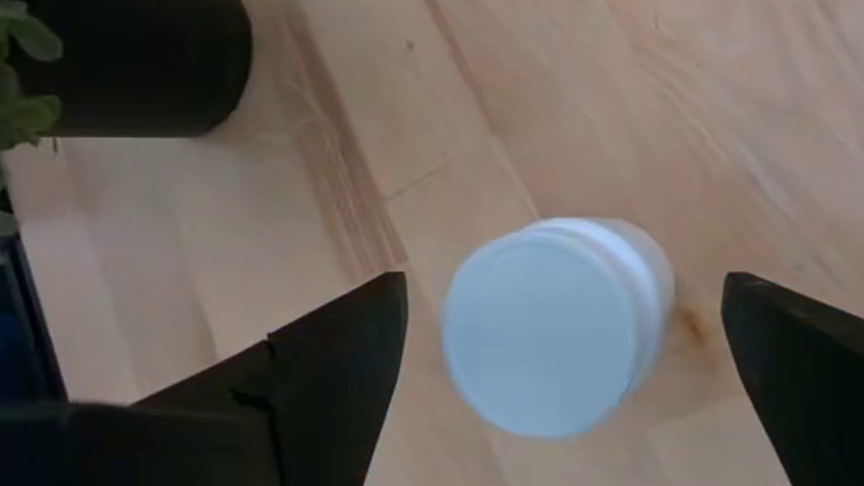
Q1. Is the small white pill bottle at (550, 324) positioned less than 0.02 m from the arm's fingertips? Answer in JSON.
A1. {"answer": true}

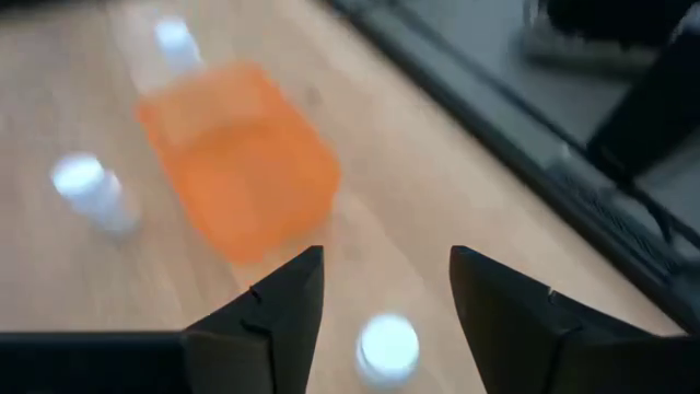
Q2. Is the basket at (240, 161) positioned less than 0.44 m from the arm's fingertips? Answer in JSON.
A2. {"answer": true}

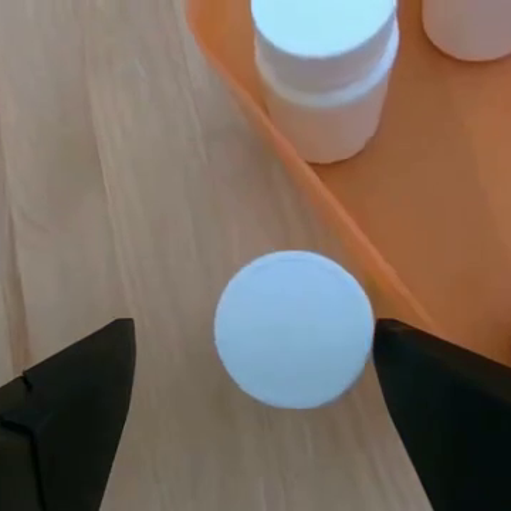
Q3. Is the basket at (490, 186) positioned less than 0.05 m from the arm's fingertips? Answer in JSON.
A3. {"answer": false}

